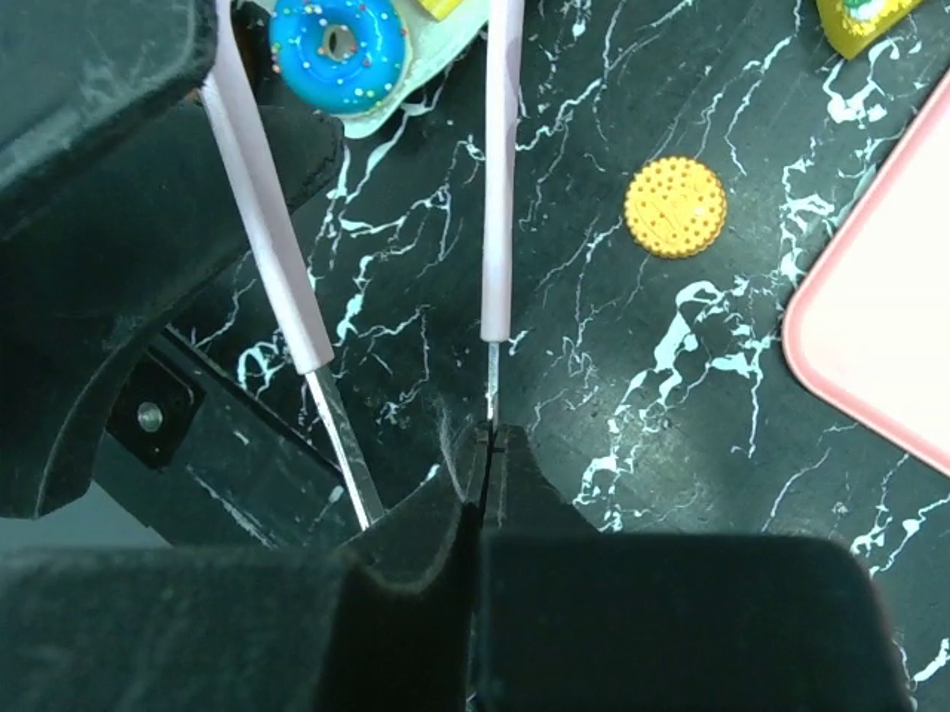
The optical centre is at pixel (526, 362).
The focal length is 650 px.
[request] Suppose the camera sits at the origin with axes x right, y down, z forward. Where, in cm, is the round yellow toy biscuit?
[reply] (7.2, -8.0, 30.9)
